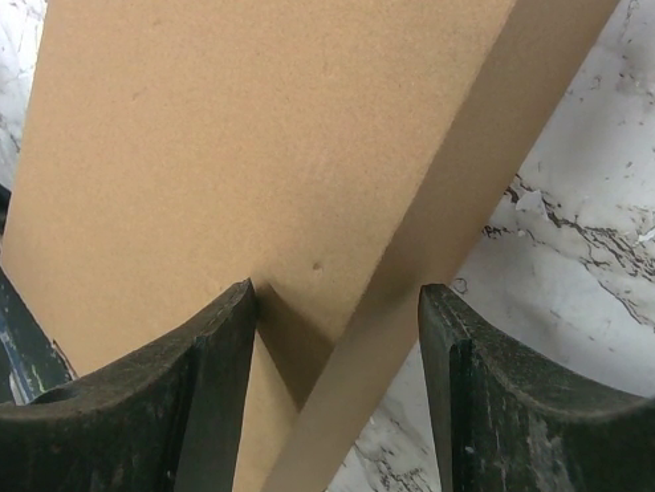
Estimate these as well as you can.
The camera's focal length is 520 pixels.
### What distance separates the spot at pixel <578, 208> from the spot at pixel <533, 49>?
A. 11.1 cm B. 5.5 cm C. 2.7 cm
B

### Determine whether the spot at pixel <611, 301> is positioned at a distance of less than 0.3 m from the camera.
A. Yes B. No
A

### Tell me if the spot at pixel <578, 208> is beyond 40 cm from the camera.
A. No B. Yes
A

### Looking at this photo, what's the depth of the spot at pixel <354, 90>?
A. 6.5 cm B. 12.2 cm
B

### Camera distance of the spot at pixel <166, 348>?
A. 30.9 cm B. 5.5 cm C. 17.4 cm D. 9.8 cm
D

